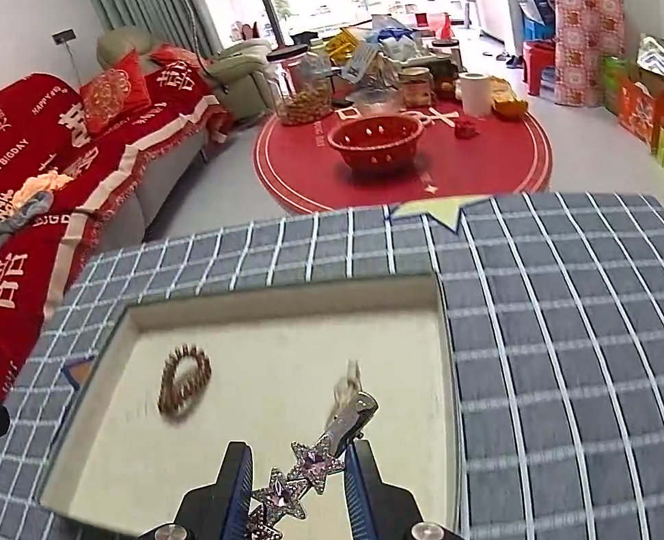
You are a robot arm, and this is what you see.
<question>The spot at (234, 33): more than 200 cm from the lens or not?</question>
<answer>yep</answer>
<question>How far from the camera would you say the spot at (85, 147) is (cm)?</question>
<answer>167.2</answer>
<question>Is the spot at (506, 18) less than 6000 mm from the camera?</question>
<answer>yep</answer>
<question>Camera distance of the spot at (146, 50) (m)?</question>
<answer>2.345</answer>
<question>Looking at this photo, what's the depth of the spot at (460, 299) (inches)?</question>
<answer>13.2</answer>
